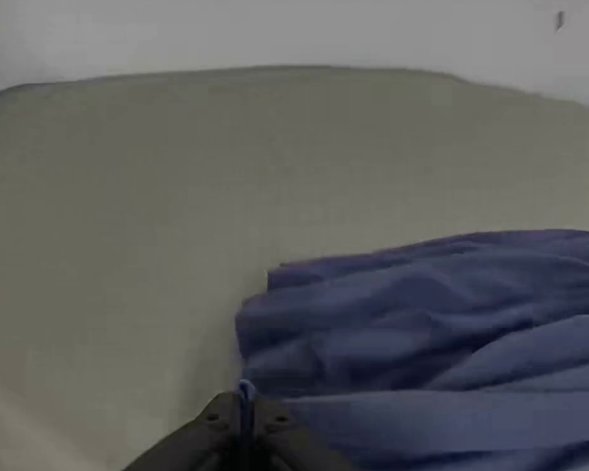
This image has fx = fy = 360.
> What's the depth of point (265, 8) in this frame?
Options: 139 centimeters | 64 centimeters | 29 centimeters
64 centimeters
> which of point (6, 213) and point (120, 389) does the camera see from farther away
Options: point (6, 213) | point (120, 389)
point (6, 213)
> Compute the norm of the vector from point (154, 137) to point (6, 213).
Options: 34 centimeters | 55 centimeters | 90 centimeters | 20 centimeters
20 centimeters
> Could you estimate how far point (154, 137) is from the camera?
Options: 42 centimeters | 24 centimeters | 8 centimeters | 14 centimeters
42 centimeters
